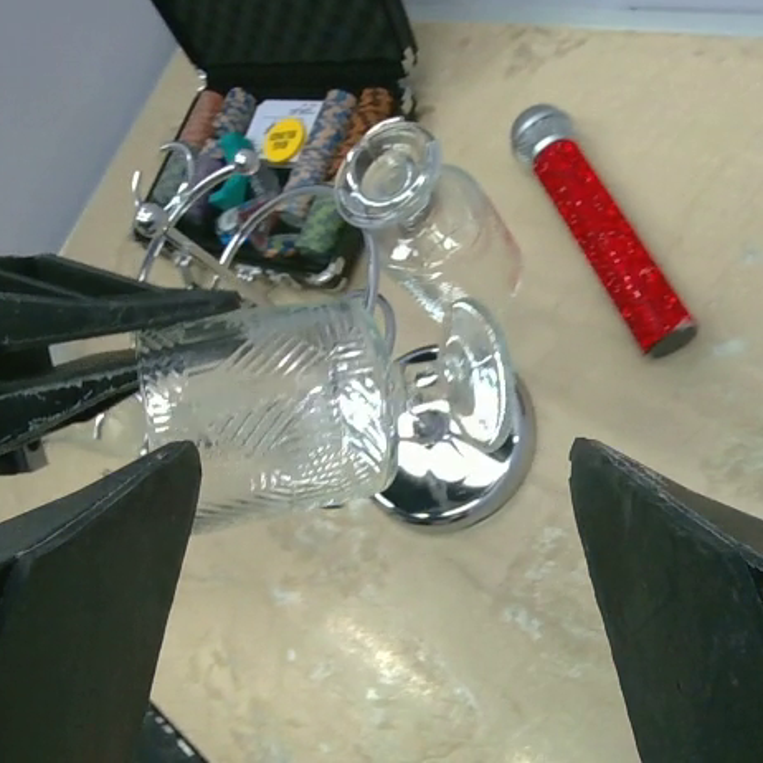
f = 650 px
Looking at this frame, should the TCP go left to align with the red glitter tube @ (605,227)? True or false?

False

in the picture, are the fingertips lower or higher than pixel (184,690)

In the picture, the fingertips appear higher than pixel (184,690).

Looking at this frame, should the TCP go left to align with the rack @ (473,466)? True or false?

False

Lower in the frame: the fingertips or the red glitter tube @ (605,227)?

In the frame, the fingertips appear lower than the red glitter tube @ (605,227).

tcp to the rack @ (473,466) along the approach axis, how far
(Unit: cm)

About 17 centimetres.

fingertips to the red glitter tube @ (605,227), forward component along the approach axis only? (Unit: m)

Roughly 0.30 metres ahead of the tips.

